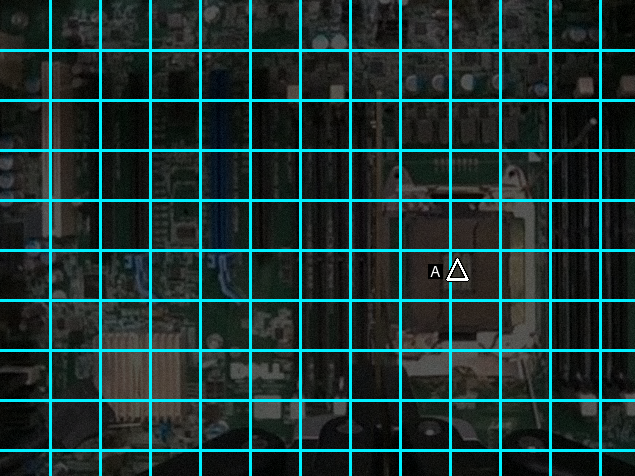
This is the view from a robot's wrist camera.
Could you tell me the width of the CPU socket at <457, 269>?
about 76 mm
